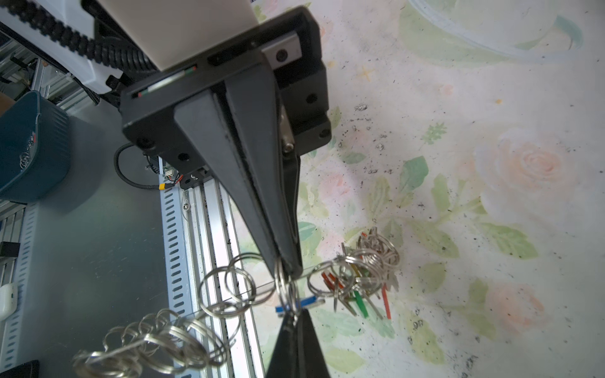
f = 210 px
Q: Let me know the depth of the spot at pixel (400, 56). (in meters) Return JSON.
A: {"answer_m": 0.331}
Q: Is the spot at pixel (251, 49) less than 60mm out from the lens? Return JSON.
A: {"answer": false}
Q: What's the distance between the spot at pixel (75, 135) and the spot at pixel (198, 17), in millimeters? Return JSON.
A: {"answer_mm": 661}
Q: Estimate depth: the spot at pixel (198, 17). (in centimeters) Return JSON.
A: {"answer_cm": 9.1}
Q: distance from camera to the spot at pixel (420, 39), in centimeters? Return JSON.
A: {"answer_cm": 33.0}
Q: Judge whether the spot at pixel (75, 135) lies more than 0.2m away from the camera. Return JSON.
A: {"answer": true}
